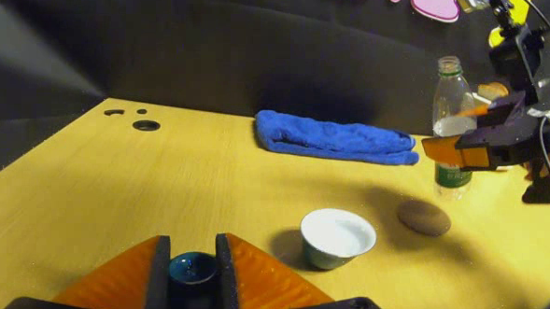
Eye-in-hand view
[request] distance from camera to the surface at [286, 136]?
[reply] That's 59.8 cm.
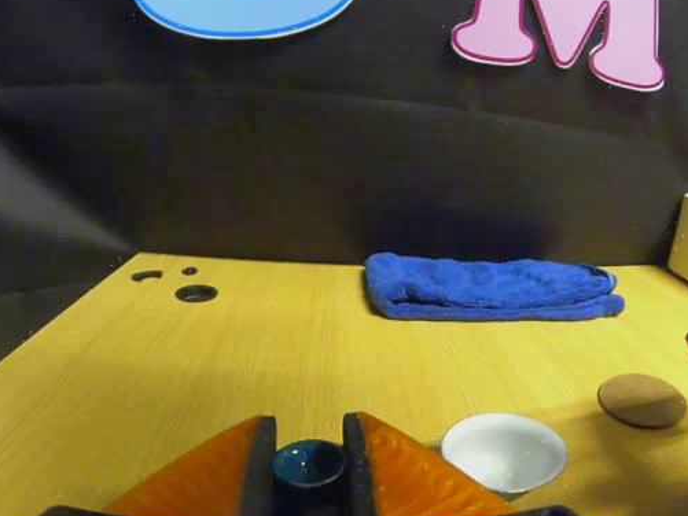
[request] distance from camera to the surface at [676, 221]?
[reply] That's 65.6 cm.
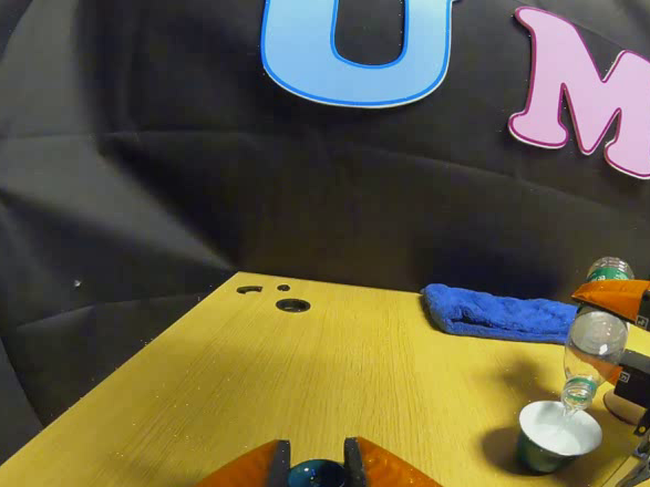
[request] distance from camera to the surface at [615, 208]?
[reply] That's 53.1 cm.
